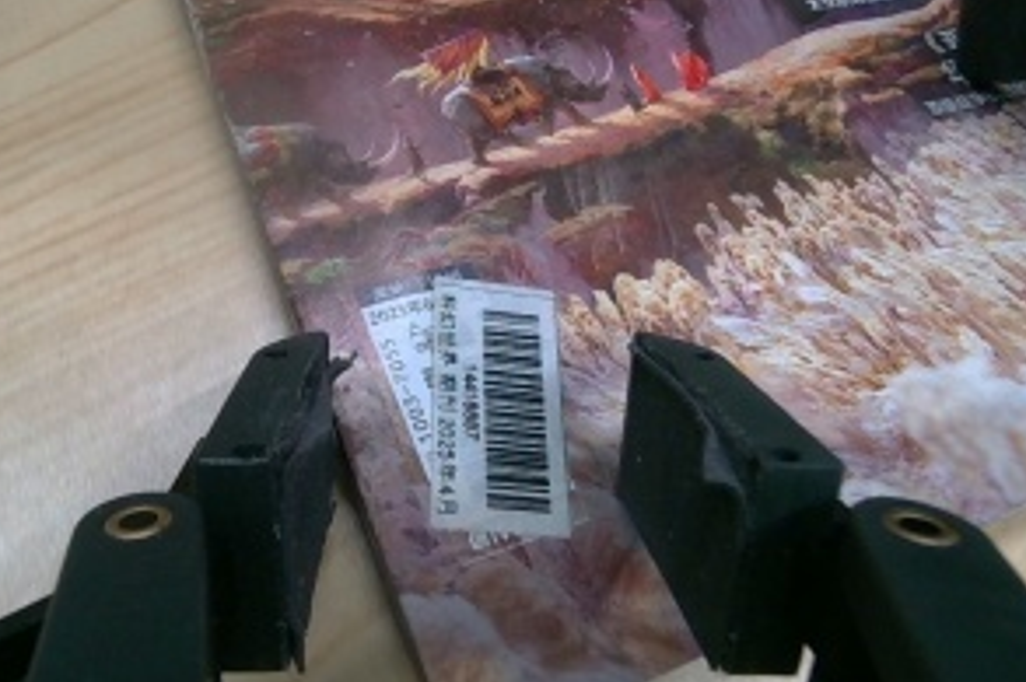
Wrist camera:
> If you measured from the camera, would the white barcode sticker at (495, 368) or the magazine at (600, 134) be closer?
Pretty sure it's the white barcode sticker.
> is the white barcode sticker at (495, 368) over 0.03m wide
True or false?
false
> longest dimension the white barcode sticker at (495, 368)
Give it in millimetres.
It's 33mm long.
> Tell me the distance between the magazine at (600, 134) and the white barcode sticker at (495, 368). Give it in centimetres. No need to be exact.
approx 5cm
